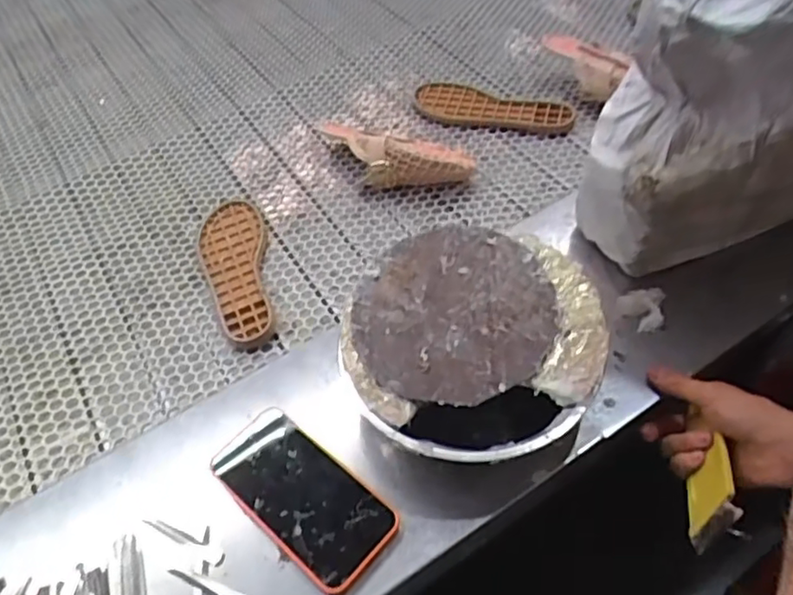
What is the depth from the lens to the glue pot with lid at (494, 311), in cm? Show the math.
Opposite edges: (339, 343), (608, 343)
Actual size across the line of sight ≈ 23.9 cm
Size in pixels = 608 - 339 = 269 px
Focal length ≈ 630 px
Distance from the camera = focal length * actual size / size in pixels = 630 * 23.9 / 269 = 56.0 cm
